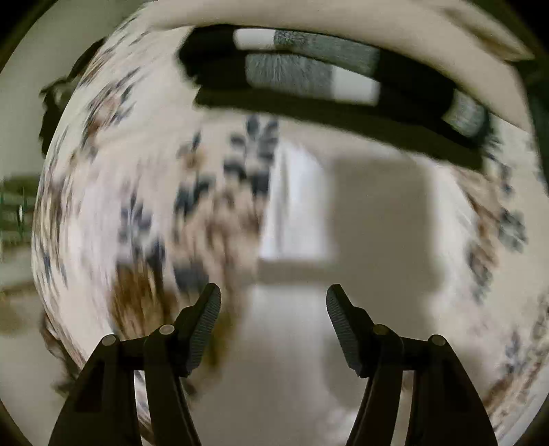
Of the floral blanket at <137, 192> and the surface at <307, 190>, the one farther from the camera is the floral blanket at <137, 192>.
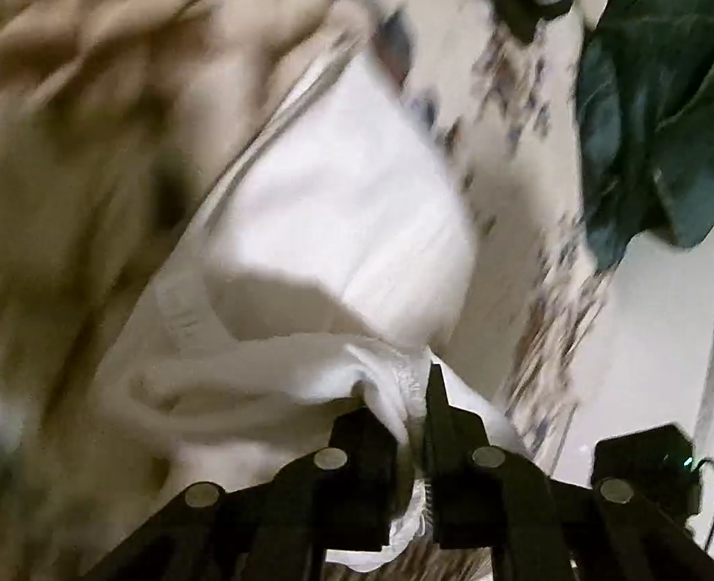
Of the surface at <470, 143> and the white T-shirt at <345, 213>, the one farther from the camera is the surface at <470, 143>.
